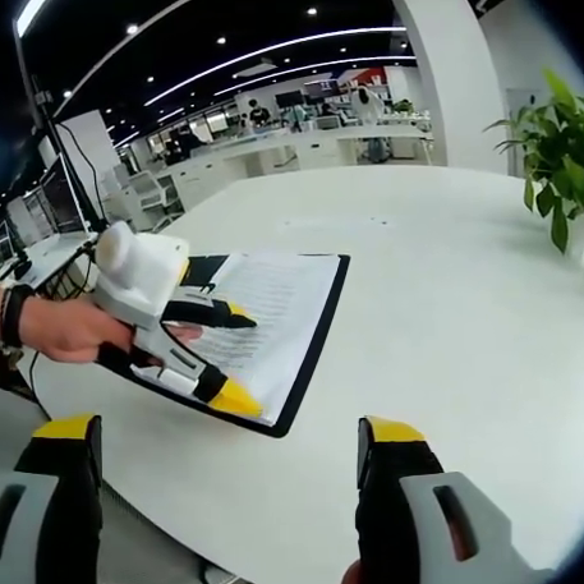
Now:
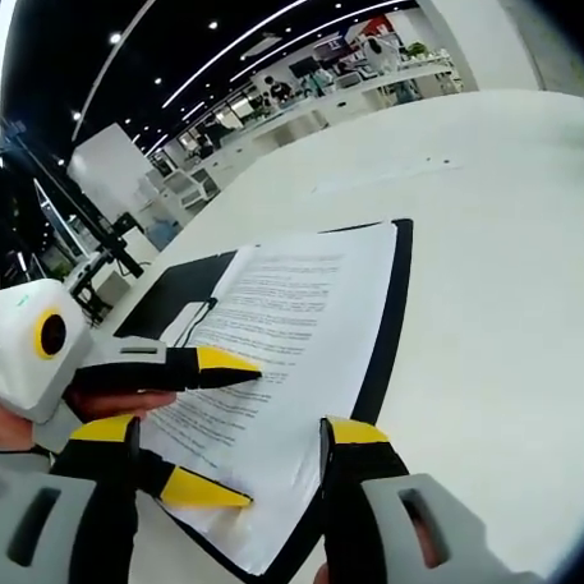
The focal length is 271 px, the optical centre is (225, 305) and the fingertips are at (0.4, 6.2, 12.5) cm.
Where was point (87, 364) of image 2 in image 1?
[173, 299]
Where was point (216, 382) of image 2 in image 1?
[235, 324]
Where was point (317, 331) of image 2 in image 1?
[287, 310]
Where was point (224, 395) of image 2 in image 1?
[231, 335]
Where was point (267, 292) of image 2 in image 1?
[253, 284]
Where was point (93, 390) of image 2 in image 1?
[169, 318]
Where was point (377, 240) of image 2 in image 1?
[326, 266]
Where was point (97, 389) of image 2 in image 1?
[172, 317]
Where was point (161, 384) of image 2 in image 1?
[206, 320]
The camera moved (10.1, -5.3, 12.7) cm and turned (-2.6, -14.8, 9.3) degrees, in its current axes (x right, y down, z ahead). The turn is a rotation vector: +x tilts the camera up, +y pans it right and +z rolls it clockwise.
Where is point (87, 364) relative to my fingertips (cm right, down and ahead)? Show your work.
Match in image 1: (173, 299)
Lens distortion: too large to triangulate
Depth ≈ 16.2 cm
Right of the camera ≈ -9.2 cm
Down from the camera ≈ 4.0 cm
From the fingertips = (right, down, depth) - fingertips = (-9.2, 4.0, 16.2) - (0.4, 6.2, 12.5) = (-9.6, -2.2, 3.7) cm
Between the fingers? no
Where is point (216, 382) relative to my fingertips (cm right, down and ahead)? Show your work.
Match in image 1: (235, 324)
Lens distortion: small
With the camera's turn undone = (235, 324) rotated by (2.6, 14.8, -9.3) degrees = (309, 304)
Parallax in x = 309 - 216 = 93 px
Pixels from centre = 309 - 225 = 84 px
Depth = (focal length * move right - pixels from centre * move ahead) / parallax = (271 * 10.1 - 84 * 12.7) / 93 = (2737.1 - 1066.8) / 93 = 1670.3 / 93 = 18.0 cm
Right of the camera ≈ -0.6 cm
Down from the camera ≈ 5.3 cm
From the fingertips = (right, down, depth) - fingertips = (-0.6, 5.3, 18.0) - (0.4, 6.2, 12.5) = (-1.0, -0.9, 5.5) cm
Between the fingers? no
